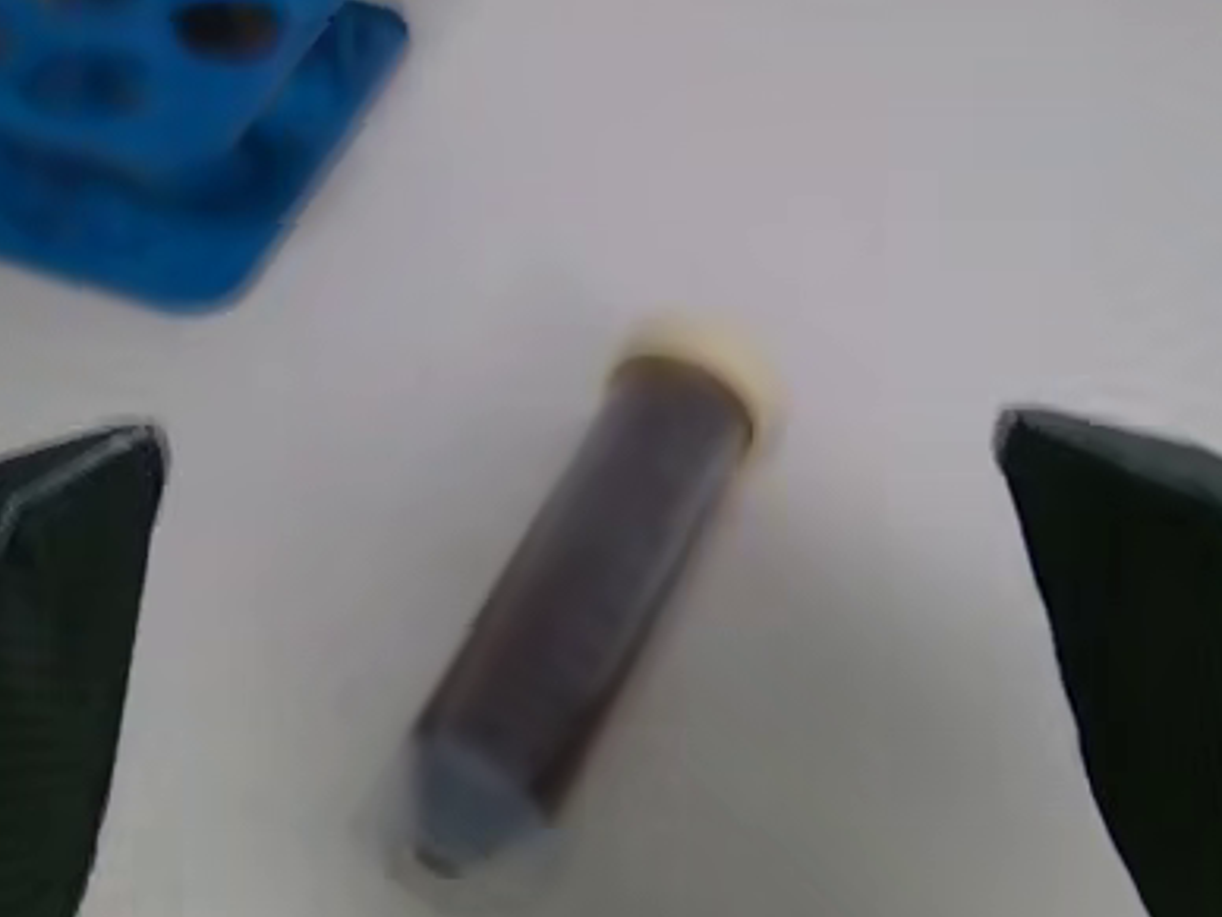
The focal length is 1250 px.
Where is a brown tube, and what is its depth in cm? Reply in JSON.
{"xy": [577, 594], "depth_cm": 20.2}
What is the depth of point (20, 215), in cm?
28.7
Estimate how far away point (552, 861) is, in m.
0.20
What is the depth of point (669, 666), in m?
0.22
